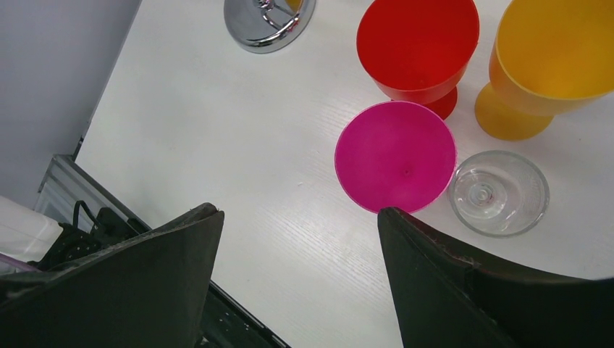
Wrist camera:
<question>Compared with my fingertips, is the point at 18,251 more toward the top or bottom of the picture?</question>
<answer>The point at 18,251 is nearer the bottom of the picture than the fingertips.</answer>
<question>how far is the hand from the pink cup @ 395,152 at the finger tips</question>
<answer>The pink cup @ 395,152 is 180 millimeters away.</answer>
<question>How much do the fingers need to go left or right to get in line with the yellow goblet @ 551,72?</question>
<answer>I'd say 210 millimeters right.</answer>
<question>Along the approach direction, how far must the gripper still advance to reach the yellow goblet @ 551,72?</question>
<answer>150 millimeters forward.</answer>
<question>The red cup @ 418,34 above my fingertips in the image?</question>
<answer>Yes.</answer>
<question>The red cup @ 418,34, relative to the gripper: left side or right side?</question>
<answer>My answer: right.</answer>
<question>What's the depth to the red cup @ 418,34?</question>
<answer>265 millimeters, roughly.</answer>
